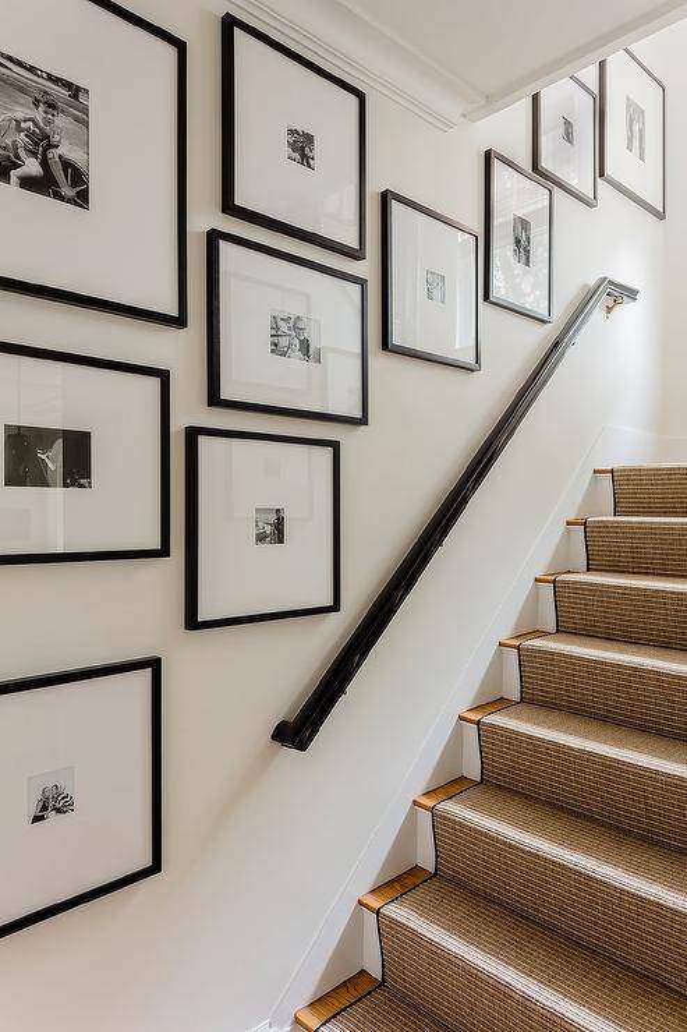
the thin black frame at (233, 145) maximum length: 0.44 metres
3D distance between the thin black frame at (233, 145) and the wooden stair tread at (336, 1000): 1.50 metres
